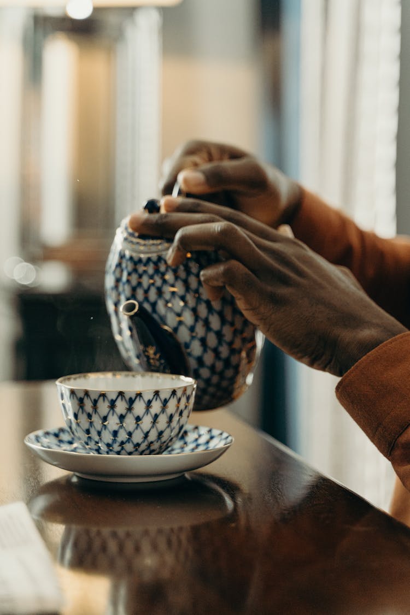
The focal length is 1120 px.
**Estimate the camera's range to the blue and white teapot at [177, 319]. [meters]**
0.868

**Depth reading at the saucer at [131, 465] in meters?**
0.761

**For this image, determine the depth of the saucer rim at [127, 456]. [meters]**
0.757

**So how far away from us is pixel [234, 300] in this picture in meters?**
0.886

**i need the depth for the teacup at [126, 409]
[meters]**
0.773

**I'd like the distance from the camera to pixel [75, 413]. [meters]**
0.786

